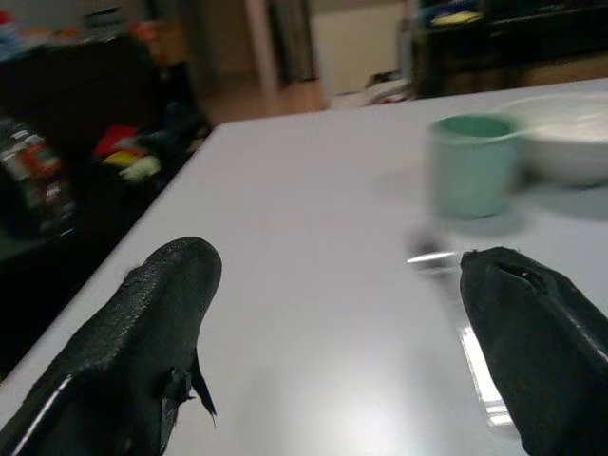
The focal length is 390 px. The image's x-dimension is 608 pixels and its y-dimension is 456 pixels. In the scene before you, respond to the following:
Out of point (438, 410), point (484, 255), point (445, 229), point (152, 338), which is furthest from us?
point (445, 229)

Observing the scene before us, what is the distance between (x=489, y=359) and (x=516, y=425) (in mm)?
14

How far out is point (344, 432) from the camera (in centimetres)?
21.3

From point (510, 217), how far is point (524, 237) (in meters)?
0.032

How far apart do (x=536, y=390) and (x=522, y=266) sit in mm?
24

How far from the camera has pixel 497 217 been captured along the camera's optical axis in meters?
0.364

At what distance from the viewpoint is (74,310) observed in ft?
1.114

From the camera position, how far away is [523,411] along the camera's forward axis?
0.076 metres

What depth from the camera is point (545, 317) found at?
0.069m

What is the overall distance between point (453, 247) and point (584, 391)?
0.936 feet

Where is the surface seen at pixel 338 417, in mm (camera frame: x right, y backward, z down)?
(18, -221, 109)

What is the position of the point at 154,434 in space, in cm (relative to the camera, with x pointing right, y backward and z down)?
(-2.7, -6.8, 3.6)

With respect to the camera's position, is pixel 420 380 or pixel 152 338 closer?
pixel 152 338

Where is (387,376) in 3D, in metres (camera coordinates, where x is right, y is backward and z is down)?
(0.050, -0.239, 0.092)

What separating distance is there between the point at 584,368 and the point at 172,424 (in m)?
0.074

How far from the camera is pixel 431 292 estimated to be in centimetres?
29.3

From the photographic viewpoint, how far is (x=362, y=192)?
439 mm

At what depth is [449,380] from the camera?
0.232 m

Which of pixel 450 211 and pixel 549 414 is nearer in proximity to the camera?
pixel 549 414

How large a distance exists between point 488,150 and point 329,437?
0.886 feet

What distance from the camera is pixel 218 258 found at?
0.103 meters

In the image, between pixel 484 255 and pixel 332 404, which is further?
pixel 332 404

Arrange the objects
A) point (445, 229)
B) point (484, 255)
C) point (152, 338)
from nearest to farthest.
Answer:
point (152, 338)
point (484, 255)
point (445, 229)
